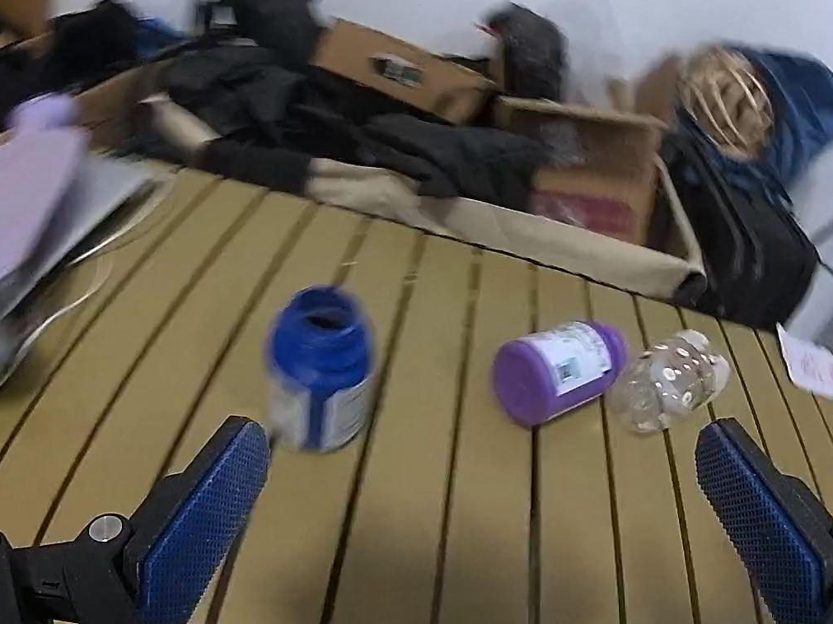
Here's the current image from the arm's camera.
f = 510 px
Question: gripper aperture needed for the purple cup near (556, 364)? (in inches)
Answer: That'd be about 2.3 inches.

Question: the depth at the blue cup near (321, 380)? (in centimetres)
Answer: I'd estimate 25.1 centimetres.

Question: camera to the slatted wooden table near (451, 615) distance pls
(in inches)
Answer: Roughly 9.2 inches.

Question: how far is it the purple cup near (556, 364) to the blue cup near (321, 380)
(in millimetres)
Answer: About 154 millimetres apart.

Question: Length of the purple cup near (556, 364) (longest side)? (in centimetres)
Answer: 10.4 centimetres, roughly.

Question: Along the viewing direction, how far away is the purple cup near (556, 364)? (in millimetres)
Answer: The camera is 329 millimetres from the purple cup near (556, 364).

